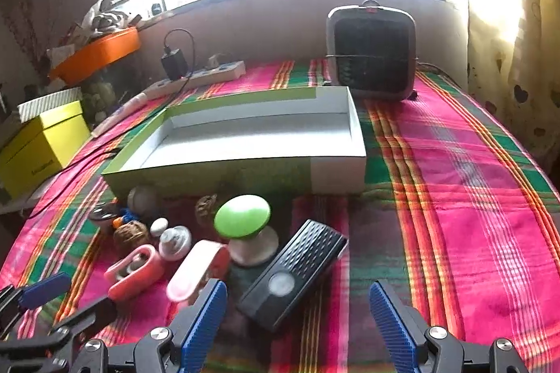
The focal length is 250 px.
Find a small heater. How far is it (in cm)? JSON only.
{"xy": [373, 55], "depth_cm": 25.0}
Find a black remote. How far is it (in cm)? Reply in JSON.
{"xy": [293, 273], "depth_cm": 12.1}
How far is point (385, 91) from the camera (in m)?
0.280
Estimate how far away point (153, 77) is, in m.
0.564
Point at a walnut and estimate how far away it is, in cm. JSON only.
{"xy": [132, 233], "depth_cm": 15.0}
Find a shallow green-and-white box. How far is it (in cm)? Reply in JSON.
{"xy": [240, 173], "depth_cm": 17.8}
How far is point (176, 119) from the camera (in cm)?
29.6
